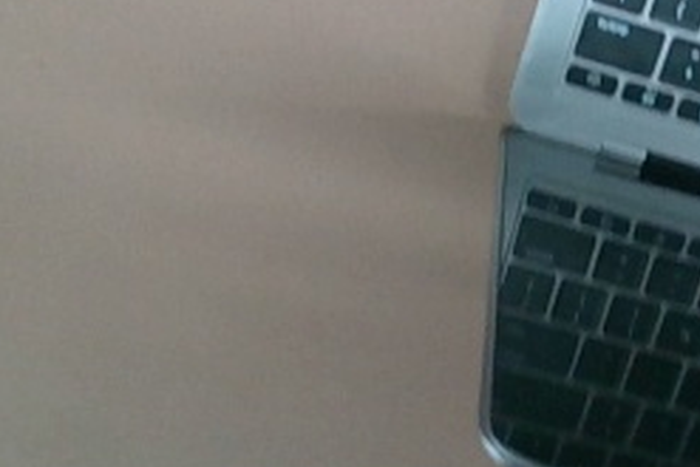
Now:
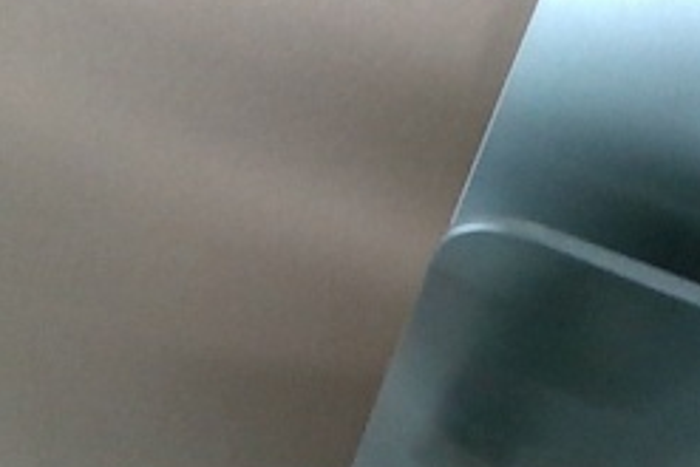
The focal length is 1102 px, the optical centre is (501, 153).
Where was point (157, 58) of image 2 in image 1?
out of view
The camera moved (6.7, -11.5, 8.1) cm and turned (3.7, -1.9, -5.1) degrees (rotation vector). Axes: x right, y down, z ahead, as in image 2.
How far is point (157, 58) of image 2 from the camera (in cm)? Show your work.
In image 1: out of view, so can't triangulate
Depth by eye ≈ 24.6 cm
